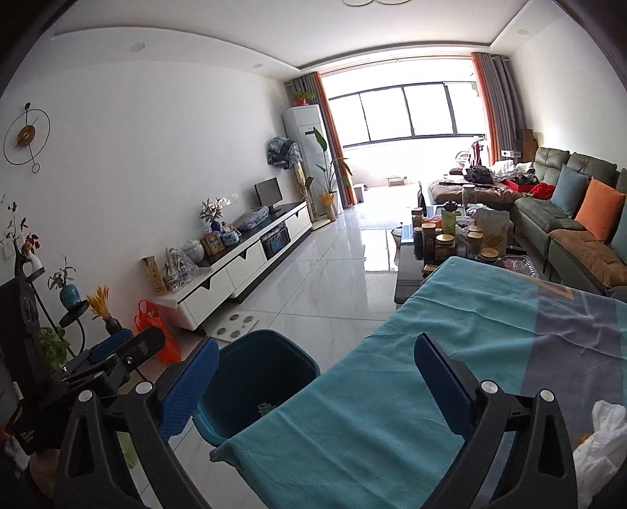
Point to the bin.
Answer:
[267,352]

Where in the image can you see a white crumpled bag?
[600,443]

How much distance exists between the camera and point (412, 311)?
0.974 feet

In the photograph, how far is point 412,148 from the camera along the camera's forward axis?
4.09 m

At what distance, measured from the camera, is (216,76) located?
1.80 m

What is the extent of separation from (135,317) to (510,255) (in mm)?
2080

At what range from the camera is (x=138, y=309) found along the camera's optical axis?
4.393 ft

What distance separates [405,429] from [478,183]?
2.74 m

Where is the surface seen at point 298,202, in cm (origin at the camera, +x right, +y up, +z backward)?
(-21.8, 88.0, -297.3)

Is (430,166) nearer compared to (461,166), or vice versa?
(461,166)

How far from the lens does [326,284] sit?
1834 millimetres

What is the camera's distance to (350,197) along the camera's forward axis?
363.0 centimetres

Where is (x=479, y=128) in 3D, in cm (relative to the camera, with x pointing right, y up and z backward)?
(314.8, 275.8, -320.4)

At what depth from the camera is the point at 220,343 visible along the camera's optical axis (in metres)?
1.42

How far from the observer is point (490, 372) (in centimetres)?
18.0

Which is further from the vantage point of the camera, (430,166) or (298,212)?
(430,166)

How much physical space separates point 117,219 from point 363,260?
1.98m

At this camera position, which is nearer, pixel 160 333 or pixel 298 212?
pixel 160 333

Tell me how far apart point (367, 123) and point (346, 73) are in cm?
141.0
